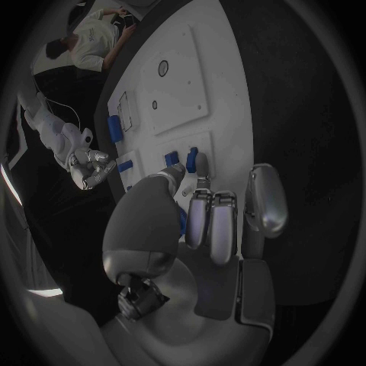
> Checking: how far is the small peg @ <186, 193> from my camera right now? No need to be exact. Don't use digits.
one hundred seventy millimetres
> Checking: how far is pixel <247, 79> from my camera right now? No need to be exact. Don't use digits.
eighty-three millimetres
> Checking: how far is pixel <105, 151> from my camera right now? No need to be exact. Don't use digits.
four hundred eighteen millimetres
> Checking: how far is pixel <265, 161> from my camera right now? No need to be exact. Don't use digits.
one hundred four millimetres
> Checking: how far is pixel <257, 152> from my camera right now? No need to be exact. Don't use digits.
one hundred six millimetres
